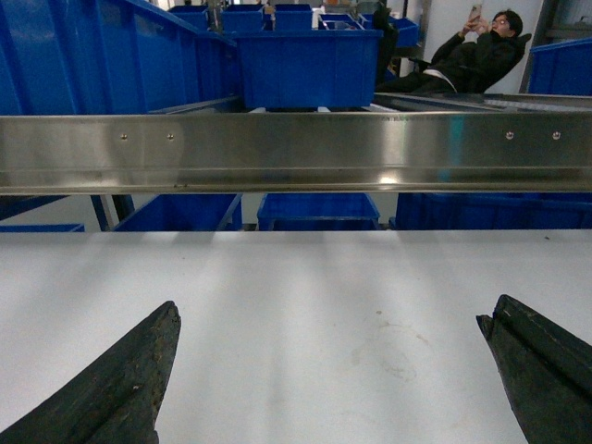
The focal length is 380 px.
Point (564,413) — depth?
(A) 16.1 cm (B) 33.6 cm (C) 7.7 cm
C

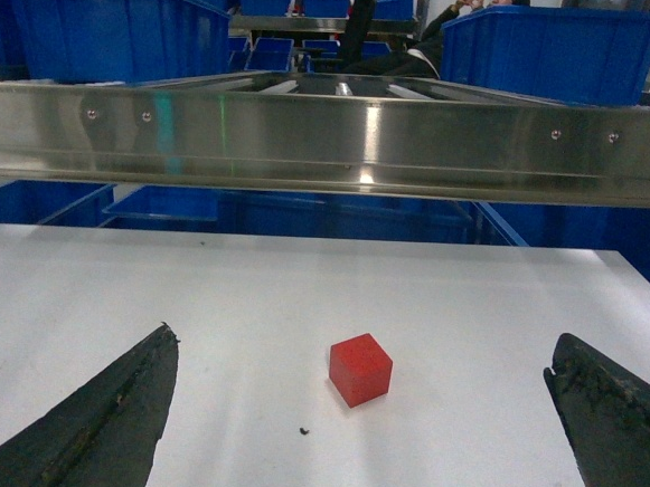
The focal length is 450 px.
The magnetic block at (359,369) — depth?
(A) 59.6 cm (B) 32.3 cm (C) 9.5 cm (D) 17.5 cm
B

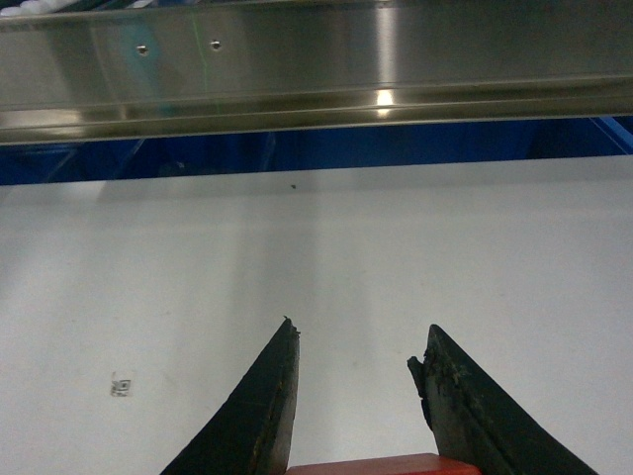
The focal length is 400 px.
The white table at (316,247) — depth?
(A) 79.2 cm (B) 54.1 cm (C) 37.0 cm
C

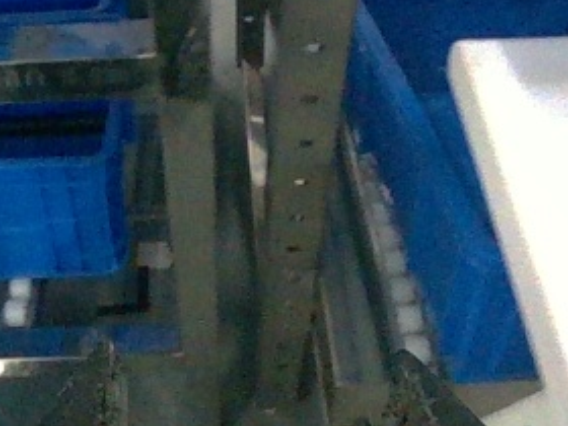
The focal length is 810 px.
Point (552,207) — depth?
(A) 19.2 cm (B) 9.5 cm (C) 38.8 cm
C

